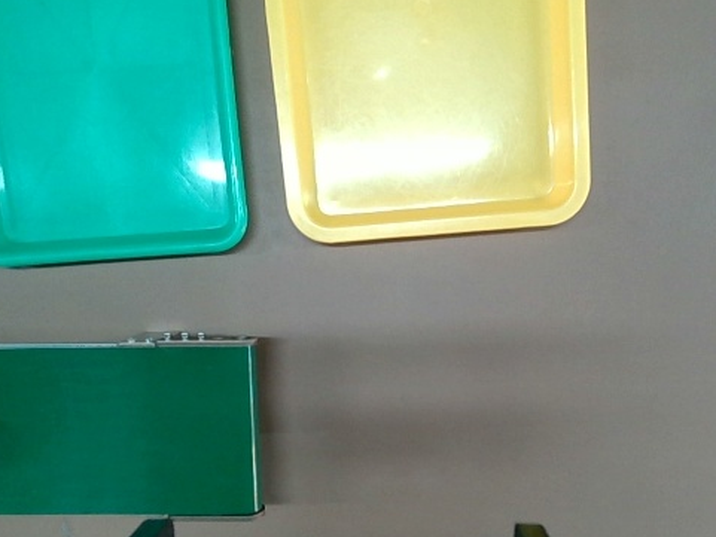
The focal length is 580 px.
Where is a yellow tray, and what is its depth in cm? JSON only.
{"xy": [432, 98], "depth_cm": 51.3}
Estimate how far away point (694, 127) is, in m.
0.515
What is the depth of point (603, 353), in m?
0.547
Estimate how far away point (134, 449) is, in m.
0.490
